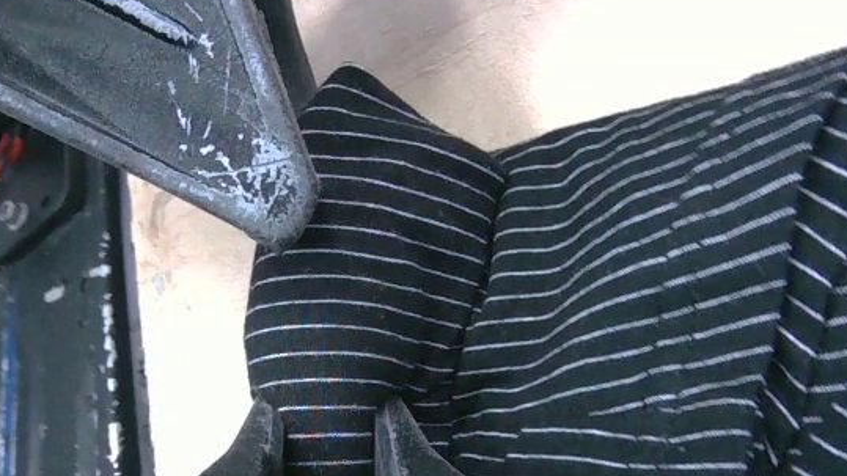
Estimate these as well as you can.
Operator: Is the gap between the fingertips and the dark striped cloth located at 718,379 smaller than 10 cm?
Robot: Yes.
